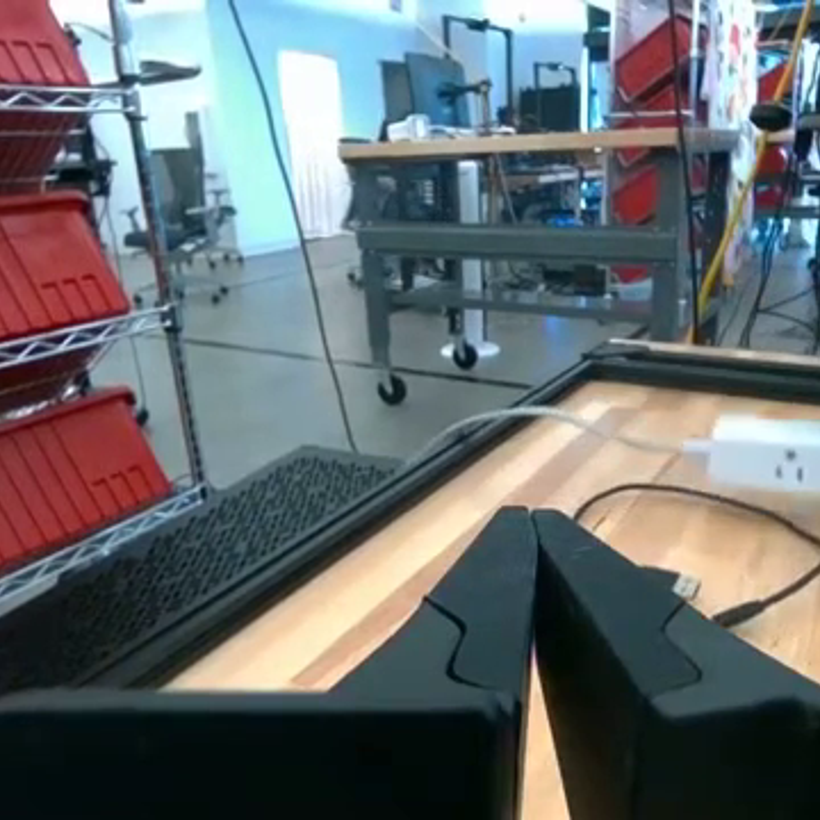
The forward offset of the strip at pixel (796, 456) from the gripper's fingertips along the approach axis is 35 cm.
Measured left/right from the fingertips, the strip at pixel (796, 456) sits 20 cm right.
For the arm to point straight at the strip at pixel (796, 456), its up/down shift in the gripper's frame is 13 cm down.
